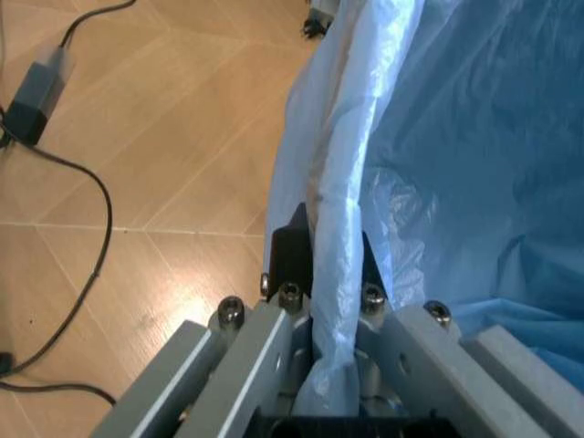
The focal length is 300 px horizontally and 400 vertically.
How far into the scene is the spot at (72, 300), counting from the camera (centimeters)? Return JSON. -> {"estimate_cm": 53.5}
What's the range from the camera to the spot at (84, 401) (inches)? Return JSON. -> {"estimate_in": 19.6}
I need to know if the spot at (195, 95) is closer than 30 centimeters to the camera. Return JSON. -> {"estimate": false}
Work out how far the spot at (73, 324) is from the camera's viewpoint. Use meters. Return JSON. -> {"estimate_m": 0.525}
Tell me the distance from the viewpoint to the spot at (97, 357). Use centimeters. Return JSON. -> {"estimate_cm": 51.8}
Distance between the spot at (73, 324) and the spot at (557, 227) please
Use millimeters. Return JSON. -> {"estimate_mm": 673}
